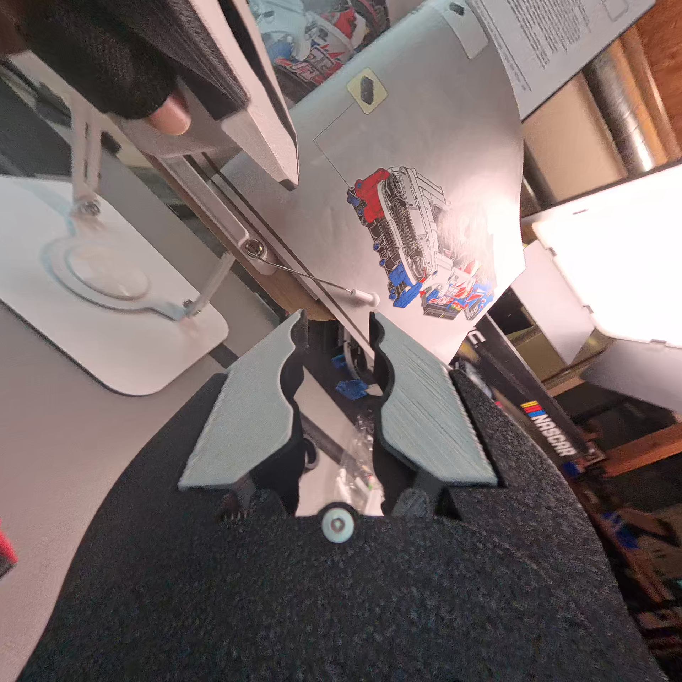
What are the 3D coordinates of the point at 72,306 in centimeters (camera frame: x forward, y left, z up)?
(23.6, 22.1, 2.9)

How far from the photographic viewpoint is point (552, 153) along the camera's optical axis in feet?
9.65

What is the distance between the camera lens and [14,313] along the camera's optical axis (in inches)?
8.09

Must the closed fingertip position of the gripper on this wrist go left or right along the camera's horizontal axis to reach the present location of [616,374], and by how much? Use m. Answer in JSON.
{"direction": "right", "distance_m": 0.348}

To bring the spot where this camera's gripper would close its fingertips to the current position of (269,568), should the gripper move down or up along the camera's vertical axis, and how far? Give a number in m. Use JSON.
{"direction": "down", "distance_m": 0.051}

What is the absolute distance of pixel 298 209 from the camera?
0.591 feet

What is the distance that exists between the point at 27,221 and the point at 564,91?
12.618 feet

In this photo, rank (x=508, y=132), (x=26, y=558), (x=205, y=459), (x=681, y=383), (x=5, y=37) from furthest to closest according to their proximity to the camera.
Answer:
(x=681, y=383), (x=508, y=132), (x=26, y=558), (x=5, y=37), (x=205, y=459)

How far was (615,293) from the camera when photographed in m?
0.35

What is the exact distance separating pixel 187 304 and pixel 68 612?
0.30 meters

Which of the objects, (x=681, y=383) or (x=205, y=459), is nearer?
(x=205, y=459)

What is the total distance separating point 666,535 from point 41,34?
3.82 m

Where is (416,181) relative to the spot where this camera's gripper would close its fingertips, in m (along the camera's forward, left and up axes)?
(0.041, -0.051, 0.093)

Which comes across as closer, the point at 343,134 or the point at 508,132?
the point at 343,134

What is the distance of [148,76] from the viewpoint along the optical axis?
87 mm

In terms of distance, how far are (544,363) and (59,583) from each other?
2.84 meters

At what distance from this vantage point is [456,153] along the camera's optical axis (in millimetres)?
196

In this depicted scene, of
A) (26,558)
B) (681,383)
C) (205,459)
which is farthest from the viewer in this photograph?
(681,383)

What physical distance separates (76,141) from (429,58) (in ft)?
0.89

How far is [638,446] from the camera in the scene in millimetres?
3033

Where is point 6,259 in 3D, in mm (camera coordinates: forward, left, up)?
(218, 255, 62)

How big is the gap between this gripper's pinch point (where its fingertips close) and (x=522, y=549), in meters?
0.12

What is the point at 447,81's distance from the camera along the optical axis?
0.18 m

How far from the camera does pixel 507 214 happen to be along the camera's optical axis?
0.25 metres

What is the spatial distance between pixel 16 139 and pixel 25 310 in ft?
0.73

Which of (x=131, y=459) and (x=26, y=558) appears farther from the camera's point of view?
(x=131, y=459)

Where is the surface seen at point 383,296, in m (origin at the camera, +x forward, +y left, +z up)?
(0.220, -0.033, 0.035)
